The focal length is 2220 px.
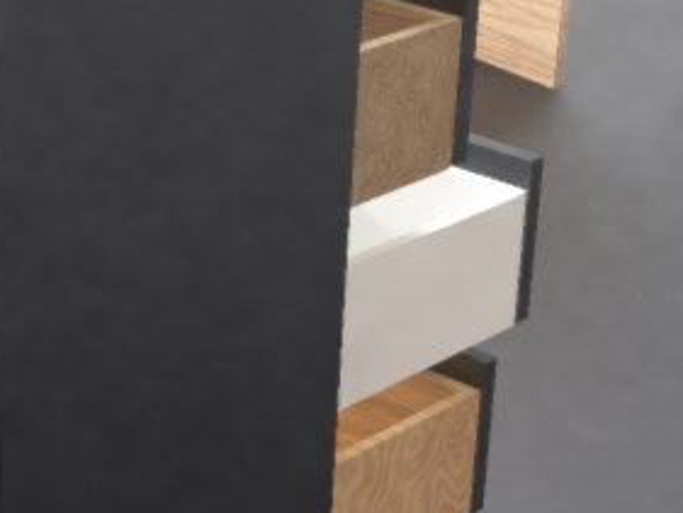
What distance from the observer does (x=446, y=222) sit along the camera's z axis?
4.226ft

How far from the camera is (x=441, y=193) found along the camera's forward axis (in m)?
1.37

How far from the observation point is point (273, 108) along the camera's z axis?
1.10 meters

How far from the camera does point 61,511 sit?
1060 mm

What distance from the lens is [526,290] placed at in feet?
4.50

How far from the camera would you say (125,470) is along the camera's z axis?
3.570ft
